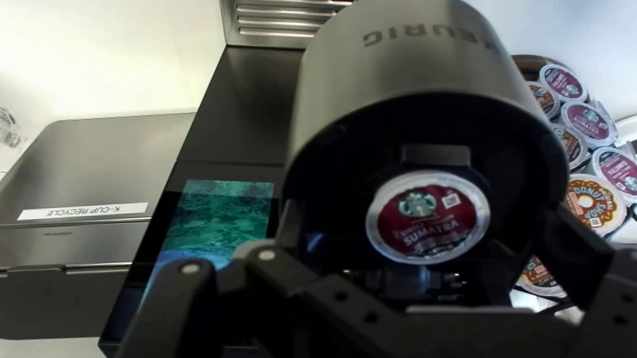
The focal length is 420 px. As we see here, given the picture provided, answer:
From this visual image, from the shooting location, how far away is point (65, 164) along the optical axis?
45.6 cm

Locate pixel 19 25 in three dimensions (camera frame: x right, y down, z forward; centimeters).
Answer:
(-30.0, -15.5, 44.0)

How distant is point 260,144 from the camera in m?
0.300

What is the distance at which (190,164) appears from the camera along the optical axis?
11.22 inches

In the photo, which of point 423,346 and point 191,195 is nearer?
point 423,346

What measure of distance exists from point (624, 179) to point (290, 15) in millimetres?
305

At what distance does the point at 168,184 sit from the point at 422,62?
0.184 meters

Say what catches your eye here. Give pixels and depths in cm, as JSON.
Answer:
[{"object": "silver K-cup recycle box", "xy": [78, 177], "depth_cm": 43.7}, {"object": "coffee pod", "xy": [428, 217], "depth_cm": 16.8}]

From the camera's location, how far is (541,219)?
0.491ft

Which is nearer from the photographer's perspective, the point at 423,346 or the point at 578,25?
the point at 423,346

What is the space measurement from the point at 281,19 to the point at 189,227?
0.221m

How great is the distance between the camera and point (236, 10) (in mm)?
378

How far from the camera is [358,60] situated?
6.55 inches

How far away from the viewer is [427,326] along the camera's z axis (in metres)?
0.082

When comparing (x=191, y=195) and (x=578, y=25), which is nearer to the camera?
(x=191, y=195)

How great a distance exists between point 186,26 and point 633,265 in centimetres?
43.0

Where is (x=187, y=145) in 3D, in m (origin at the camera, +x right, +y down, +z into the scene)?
(-0.091, -0.024, 0.299)

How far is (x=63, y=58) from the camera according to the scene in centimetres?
46.4
